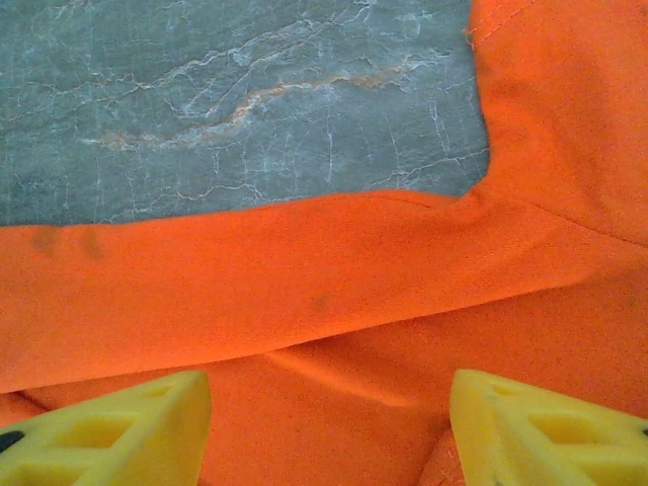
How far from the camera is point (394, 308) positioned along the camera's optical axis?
0.150 m

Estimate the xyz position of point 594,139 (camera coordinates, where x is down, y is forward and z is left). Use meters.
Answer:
(-0.035, 0.135, -0.092)

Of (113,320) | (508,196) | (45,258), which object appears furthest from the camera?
(45,258)

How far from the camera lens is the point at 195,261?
179 mm

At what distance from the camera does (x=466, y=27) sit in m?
0.161

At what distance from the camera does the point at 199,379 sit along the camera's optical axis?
8.8 centimetres

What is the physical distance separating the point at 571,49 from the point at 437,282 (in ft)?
0.310

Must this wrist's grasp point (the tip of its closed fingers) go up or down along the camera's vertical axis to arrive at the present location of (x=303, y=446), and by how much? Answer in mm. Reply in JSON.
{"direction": "down", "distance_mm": 48}

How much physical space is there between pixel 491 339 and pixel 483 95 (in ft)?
0.303

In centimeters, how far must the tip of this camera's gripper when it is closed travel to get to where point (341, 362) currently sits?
6.4

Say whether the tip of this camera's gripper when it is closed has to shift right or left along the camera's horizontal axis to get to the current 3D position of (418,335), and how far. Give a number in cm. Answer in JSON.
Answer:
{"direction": "right", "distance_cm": 3.4}

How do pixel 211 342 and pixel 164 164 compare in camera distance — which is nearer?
pixel 211 342

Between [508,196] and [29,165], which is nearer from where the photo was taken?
[508,196]

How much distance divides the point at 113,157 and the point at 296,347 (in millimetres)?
141

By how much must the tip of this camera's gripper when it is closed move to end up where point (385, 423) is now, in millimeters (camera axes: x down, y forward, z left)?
(34, 55, -21)

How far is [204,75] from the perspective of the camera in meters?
0.196

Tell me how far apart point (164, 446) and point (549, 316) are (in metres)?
0.125

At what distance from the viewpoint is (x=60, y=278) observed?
206mm

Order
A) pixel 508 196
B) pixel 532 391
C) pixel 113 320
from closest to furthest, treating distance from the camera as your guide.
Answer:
pixel 532 391
pixel 508 196
pixel 113 320

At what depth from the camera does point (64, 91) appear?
0.731 feet

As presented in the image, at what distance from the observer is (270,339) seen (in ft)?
0.537

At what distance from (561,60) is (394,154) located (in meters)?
0.067

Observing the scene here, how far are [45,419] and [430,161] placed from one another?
0.471 feet

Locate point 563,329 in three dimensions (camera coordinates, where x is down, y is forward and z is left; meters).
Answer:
(0.031, 0.135, -0.081)

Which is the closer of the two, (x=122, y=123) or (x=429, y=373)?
(x=429, y=373)

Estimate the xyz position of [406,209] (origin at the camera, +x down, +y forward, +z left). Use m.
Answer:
(-0.012, 0.153, -0.030)

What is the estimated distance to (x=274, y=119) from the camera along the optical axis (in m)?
0.182
